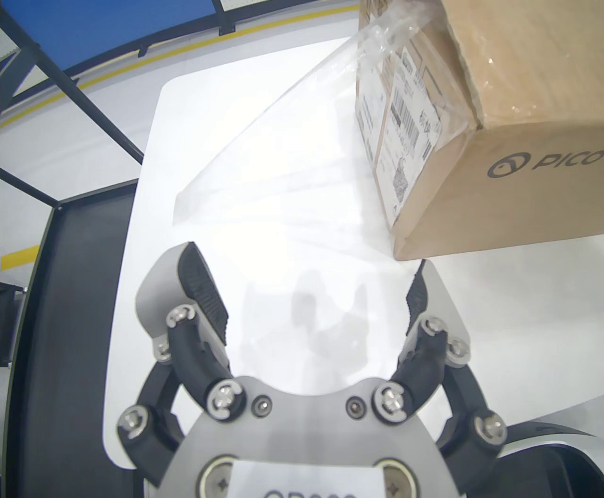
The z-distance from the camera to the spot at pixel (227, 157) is 32.1 centimetres.
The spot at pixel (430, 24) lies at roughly 11.7 centimetres from the camera.
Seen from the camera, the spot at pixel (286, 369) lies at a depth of 20.9 centimetres.
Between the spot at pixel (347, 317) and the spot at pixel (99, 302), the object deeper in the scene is the spot at pixel (99, 302).
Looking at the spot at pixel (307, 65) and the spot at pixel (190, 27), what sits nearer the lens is the spot at pixel (307, 65).
